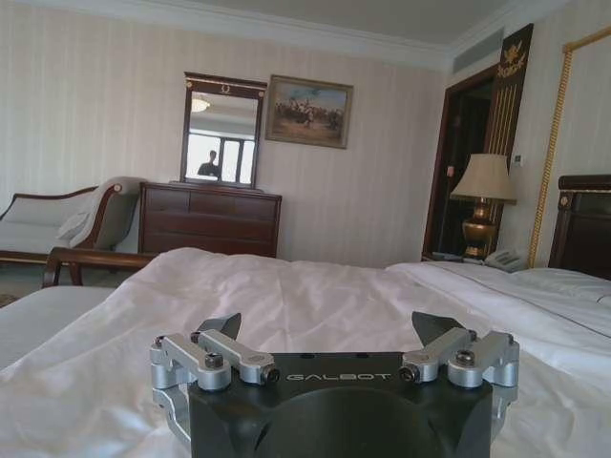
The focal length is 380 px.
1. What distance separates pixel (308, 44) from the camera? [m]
3.51 meters
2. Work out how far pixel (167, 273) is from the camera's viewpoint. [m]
1.28 meters
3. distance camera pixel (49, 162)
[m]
3.33 meters
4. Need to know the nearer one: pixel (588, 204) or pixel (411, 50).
pixel (588, 204)
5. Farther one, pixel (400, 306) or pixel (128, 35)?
pixel (128, 35)
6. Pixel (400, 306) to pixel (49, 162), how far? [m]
3.47 meters
